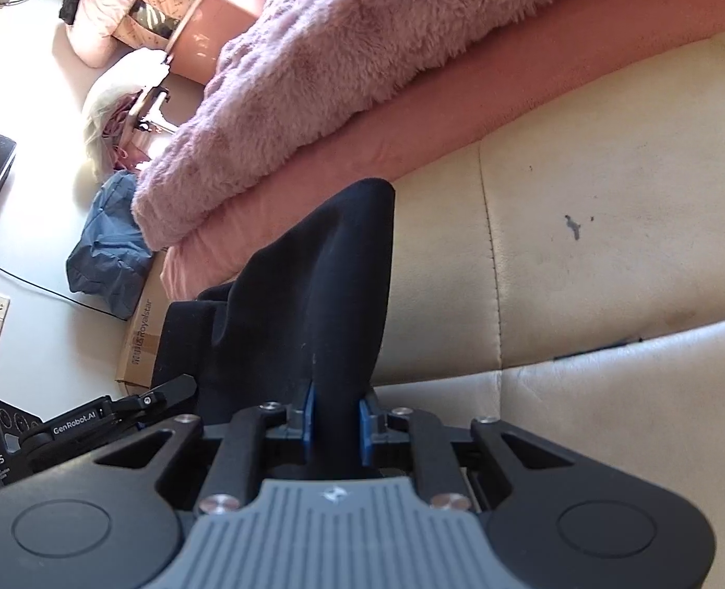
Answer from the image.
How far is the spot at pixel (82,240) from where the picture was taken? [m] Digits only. 1.126
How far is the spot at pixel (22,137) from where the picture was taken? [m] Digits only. 1.117
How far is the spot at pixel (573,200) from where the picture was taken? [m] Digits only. 0.198
